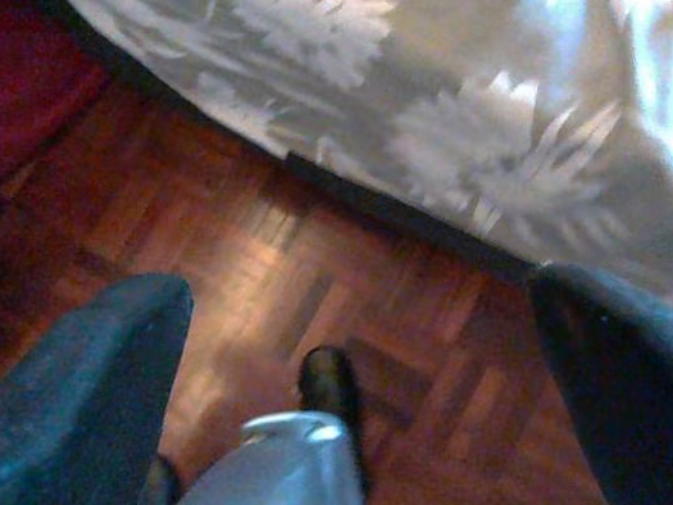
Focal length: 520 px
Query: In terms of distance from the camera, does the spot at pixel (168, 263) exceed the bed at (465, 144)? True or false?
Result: True
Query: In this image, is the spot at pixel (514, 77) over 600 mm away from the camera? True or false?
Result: False
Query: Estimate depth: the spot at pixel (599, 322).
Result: 78 mm
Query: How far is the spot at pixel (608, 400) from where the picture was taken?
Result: 76 mm
